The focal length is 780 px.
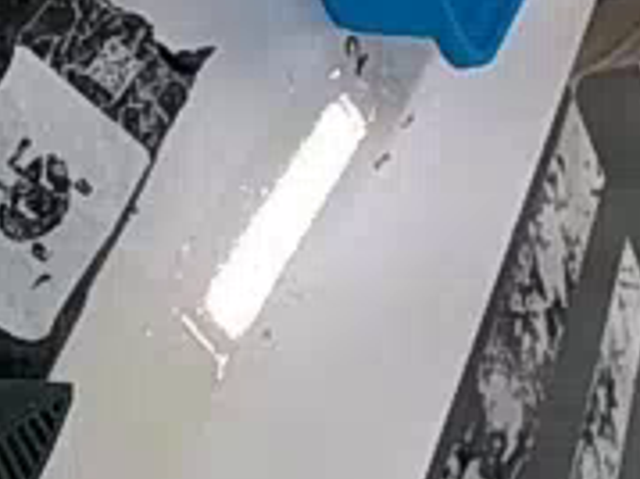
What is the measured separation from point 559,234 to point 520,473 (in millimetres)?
798

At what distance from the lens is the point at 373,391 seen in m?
0.402

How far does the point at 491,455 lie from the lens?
213.0cm

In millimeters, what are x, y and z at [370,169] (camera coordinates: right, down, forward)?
(26, -37, 402)

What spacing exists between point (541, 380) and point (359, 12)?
7.313 ft

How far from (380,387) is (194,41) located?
20.2 centimetres

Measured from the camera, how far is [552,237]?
8.352 ft

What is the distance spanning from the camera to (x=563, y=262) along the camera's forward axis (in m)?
2.609

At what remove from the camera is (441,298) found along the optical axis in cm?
45.7

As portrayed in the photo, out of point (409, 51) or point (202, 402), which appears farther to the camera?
point (409, 51)

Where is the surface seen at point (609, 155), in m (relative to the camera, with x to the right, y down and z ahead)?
(1.172, -0.341, 3.080)

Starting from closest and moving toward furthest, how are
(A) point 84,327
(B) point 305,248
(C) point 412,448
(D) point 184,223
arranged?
(A) point 84,327 → (D) point 184,223 → (B) point 305,248 → (C) point 412,448

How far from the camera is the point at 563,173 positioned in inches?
104.60

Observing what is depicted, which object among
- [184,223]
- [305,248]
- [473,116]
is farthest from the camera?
[473,116]

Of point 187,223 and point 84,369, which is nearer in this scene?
point 84,369

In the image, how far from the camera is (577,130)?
2794mm

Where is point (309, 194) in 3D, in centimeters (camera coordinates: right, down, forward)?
(-0.5, -2.1, 36.4)

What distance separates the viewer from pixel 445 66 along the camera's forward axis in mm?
466

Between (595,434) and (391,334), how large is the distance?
8.515 feet

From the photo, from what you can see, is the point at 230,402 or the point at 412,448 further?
the point at 412,448

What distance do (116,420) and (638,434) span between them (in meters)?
3.242

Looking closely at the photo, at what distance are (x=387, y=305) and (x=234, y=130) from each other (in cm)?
13.9

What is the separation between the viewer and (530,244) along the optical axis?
240.2cm
